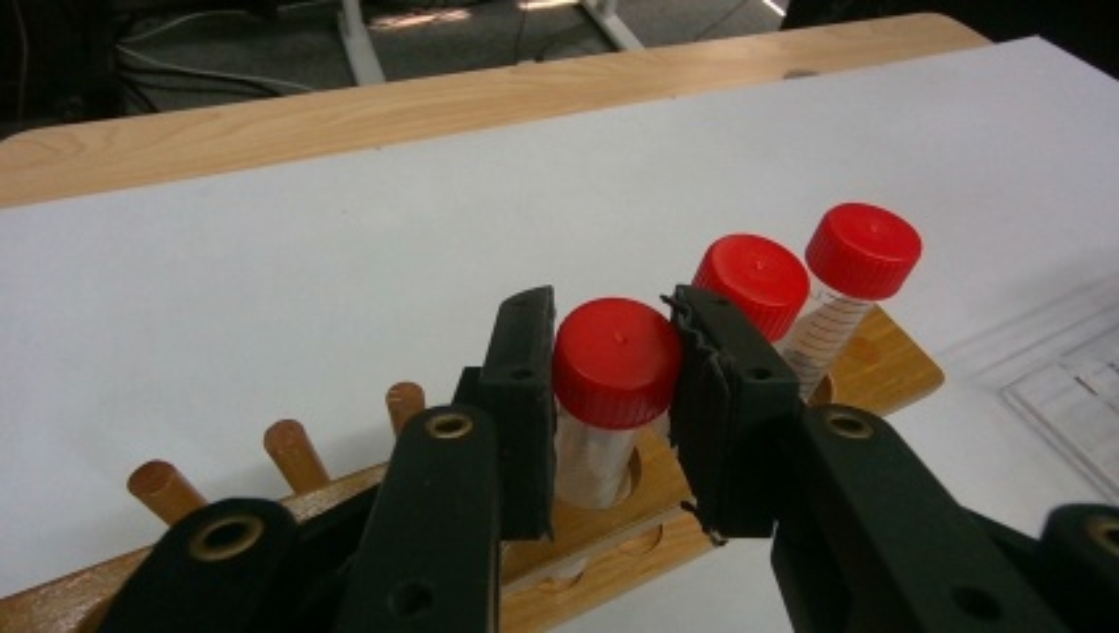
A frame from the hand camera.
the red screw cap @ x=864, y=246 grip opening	21 millimeters
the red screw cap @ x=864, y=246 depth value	117 millimeters
